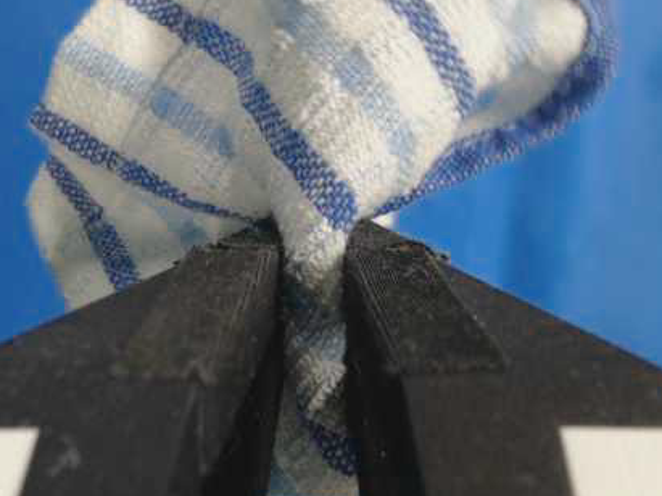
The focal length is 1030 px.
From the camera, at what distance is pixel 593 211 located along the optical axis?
0.457 m

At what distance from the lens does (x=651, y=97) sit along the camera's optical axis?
1.587 feet

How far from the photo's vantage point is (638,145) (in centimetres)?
47.3

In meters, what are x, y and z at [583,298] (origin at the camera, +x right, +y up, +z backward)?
(0.028, -0.006, -0.117)

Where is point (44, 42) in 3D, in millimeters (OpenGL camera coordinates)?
(-122, 88, -430)

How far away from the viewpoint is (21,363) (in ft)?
0.328

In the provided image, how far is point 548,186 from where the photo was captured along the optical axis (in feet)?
1.497

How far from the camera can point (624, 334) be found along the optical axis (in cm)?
10.5

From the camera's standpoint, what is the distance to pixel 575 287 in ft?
0.396

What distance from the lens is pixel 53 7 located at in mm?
438

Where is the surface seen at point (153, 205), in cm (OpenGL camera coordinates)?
(-2.9, 0.7, -16.7)

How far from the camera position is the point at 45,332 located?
108mm
